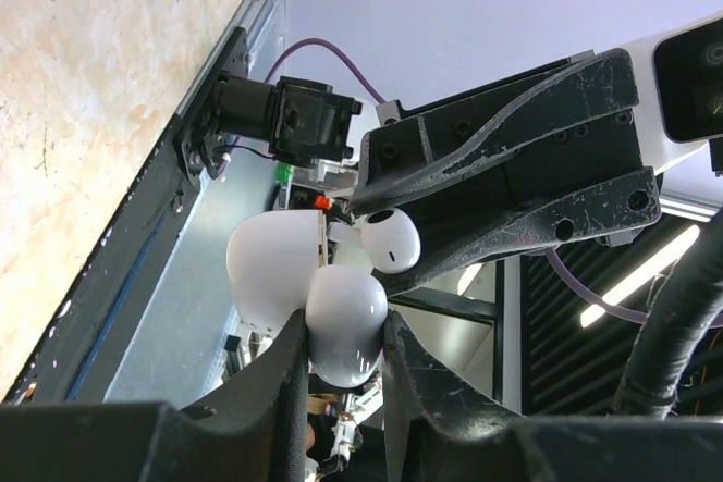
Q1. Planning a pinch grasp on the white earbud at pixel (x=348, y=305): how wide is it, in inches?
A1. Approx. 0.8 inches.

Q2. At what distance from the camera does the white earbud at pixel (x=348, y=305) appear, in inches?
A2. Approx. 4.8 inches.

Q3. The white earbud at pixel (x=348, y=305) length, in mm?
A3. Approx. 35 millimeters.

